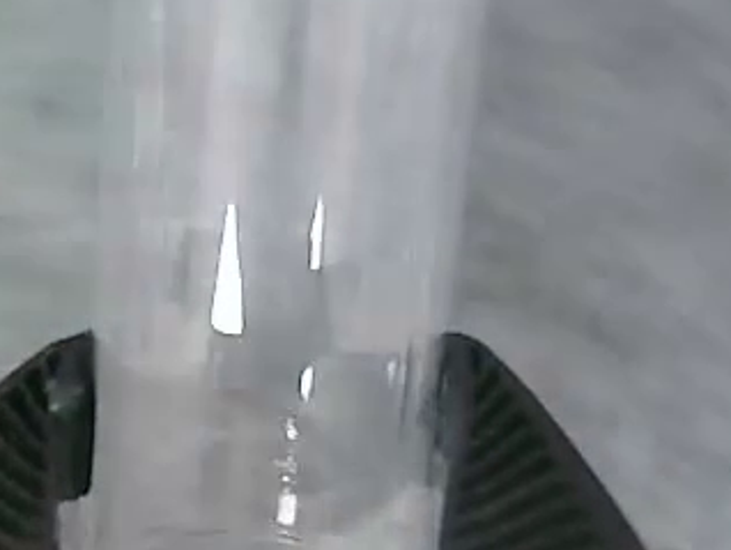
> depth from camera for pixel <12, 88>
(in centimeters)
19.3
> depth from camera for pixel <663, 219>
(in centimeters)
22.4
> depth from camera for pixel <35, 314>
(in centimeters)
20.7
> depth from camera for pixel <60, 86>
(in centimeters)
19.5
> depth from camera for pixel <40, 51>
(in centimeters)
19.2
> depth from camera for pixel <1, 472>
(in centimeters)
10.4
